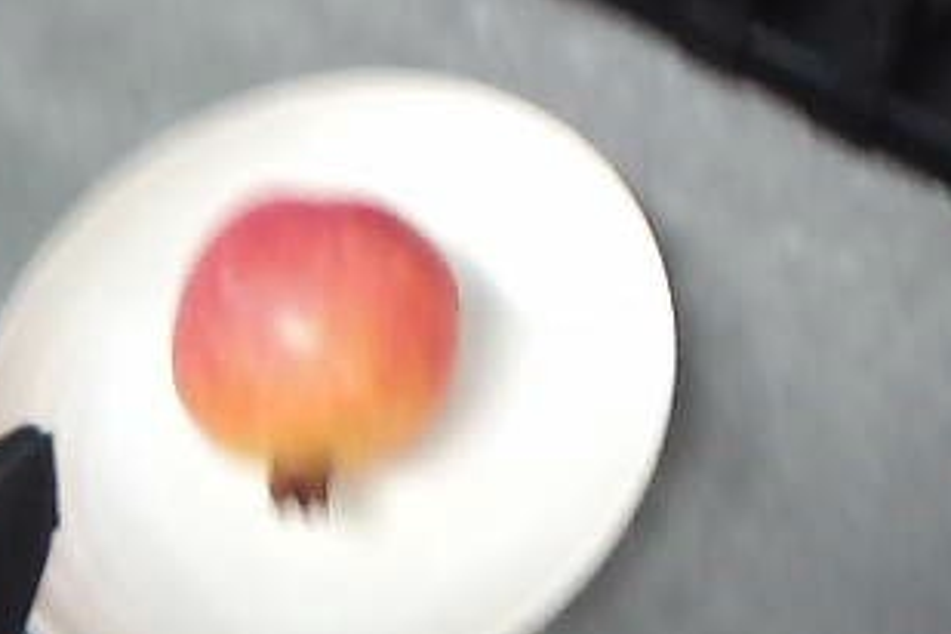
The fruit has a depth from the camera of 35.9 cm.
The fruit has a width of 7.8 cm.
The depth at the plate is 41.4 cm.
